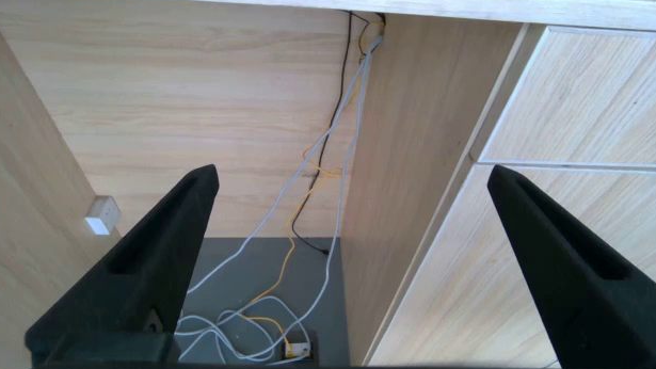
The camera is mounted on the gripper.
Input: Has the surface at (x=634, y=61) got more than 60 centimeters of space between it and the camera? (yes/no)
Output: No.
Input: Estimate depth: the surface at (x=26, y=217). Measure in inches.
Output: 30.4 inches.
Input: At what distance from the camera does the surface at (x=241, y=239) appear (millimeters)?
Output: 1160 millimeters.
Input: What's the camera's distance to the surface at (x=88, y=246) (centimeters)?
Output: 97.4 centimeters.
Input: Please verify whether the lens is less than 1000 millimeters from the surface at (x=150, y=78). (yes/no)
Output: Yes.
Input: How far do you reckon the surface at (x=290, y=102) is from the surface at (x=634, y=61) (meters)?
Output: 0.651 meters.
